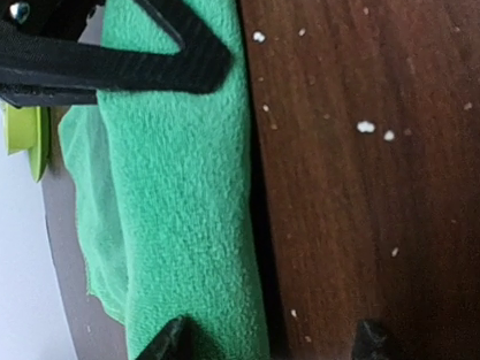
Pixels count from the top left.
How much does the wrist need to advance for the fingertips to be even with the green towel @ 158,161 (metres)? about 0.033 metres
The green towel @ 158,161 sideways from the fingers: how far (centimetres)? 3.3 centimetres left
